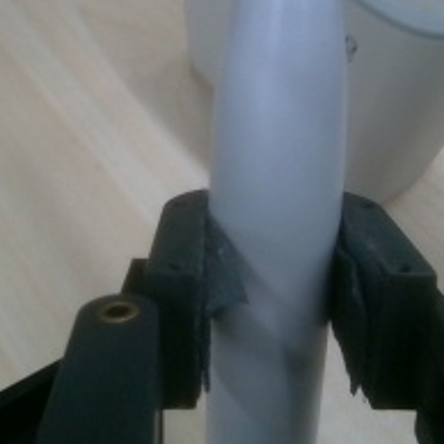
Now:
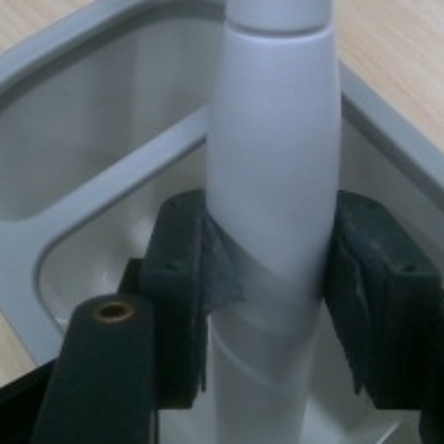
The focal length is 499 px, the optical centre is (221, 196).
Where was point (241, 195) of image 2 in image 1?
moved
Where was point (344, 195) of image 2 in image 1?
on the gripper
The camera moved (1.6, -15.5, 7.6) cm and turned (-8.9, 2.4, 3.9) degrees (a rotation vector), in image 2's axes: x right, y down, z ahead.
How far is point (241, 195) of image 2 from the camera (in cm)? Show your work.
In image 1: it moved, so can't triangulate
Estimated depth ≈ 8.4 cm
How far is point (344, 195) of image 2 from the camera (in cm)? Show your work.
In image 1: it moves with the camera, so can't triangulate
Estimated depth ≈ 9.7 cm
